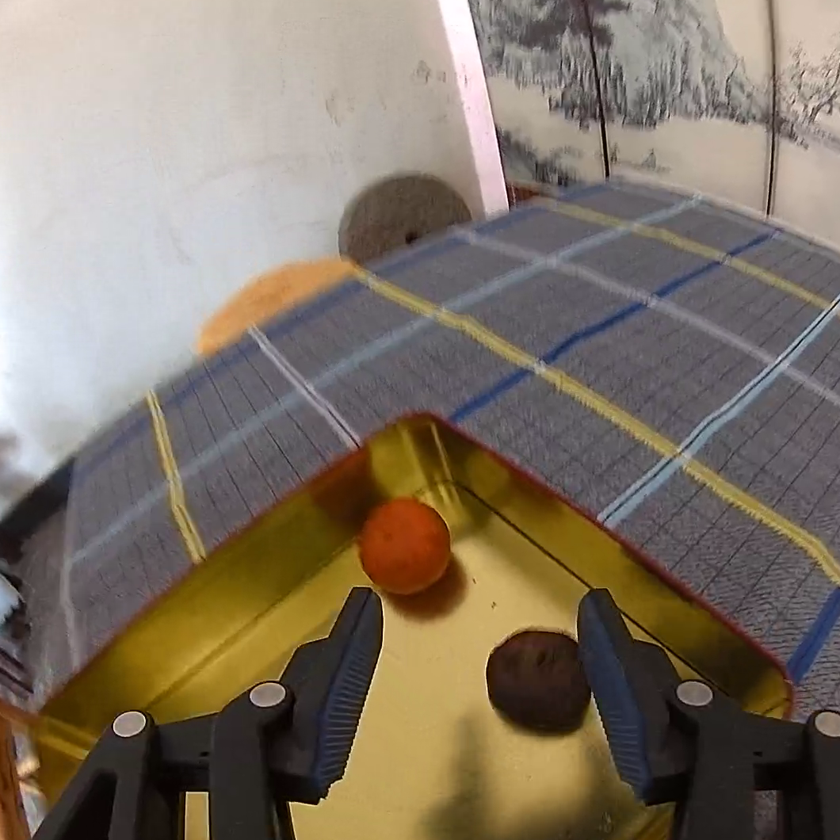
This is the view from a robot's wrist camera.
<question>Looking at the front of a transparency of this image, is the orange fruit near (404, 540) on the right or left of the dark brown fruit near (536, 683)?</question>
<answer>left</answer>
<question>Which direction should a lid resting on the orange fruit near (404, 540) be shifted in the image to cover the dark brown fruit near (536, 683) instead, left or right?</question>
<answer>right</answer>
